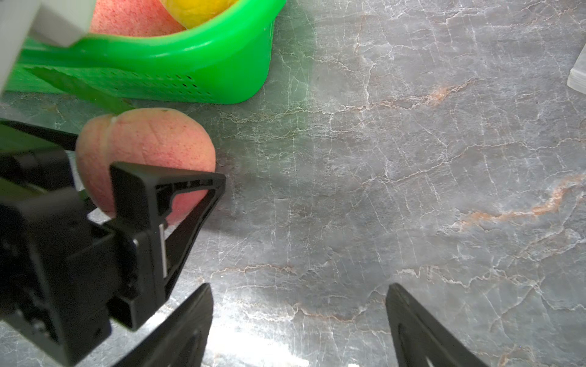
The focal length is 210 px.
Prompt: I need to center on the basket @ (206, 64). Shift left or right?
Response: left

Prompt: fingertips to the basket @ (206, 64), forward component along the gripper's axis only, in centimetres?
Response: 4.7

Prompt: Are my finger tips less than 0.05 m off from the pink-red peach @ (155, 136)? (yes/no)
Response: no

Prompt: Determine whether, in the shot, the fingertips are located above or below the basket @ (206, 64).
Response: below

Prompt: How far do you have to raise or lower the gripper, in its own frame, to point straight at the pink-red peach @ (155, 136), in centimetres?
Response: 5.6 up

